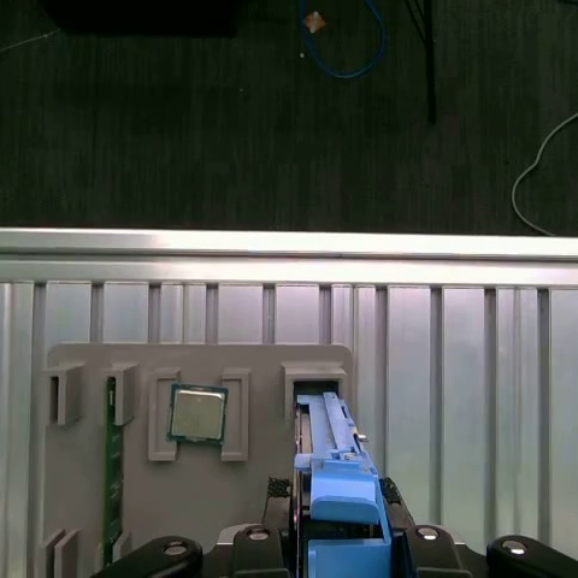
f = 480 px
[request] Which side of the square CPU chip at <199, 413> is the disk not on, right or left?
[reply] left
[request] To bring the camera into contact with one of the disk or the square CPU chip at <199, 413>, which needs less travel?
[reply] the disk
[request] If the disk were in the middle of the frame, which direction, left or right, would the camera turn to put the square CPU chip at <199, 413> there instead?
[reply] left
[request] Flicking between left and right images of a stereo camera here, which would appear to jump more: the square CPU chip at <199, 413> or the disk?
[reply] the disk
